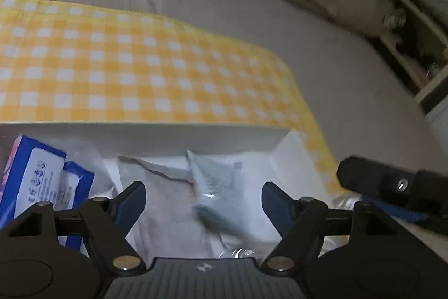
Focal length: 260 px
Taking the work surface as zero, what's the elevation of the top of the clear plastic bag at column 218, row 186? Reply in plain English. The top of the clear plastic bag at column 218, row 186 is 2.7 cm above the work surface.
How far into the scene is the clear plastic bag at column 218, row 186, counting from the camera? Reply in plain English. The distance between the camera and the clear plastic bag at column 218, row 186 comes out to 26.2 cm.
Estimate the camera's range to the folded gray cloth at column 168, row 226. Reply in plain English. Measured from the camera, the folded gray cloth at column 168, row 226 is 19.8 cm away.
